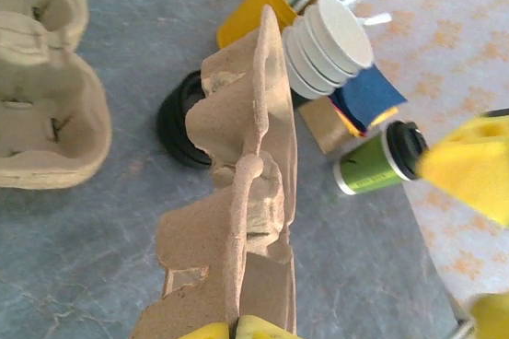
To move the black lid at x=407, y=143 onto the spot where the cup at x=384, y=161 is, which way and how far in camera left/right, up/down and forward/back? Give it in centimetres.
Answer:
Left by 2.6 centimetres, down by 2.3 centimetres, forward by 1.2 centimetres.
Does the cup at x=384, y=161 measure narrower than 4.5 centimetres? (Y/N)
Answer:
N.
